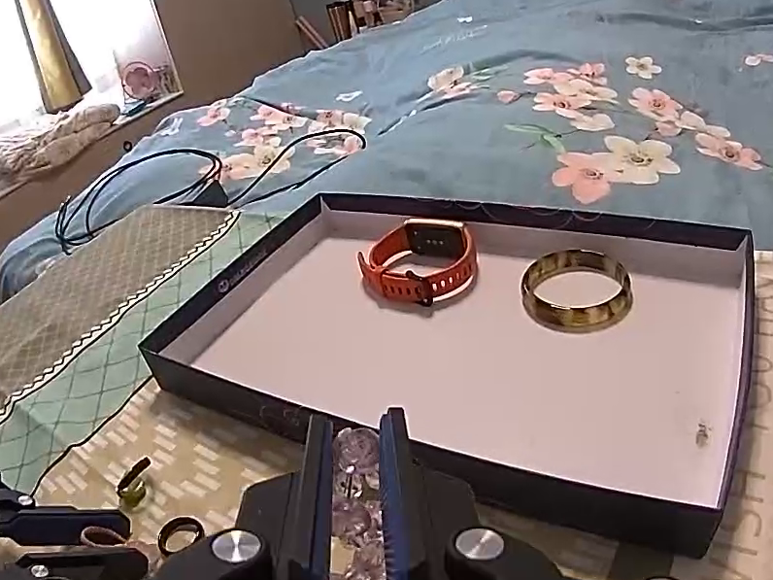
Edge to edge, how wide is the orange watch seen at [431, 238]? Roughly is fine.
approximately 7 centimeters

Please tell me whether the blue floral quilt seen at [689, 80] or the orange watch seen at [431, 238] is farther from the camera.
the blue floral quilt

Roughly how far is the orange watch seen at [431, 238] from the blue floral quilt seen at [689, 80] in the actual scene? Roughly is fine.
approximately 68 centimeters

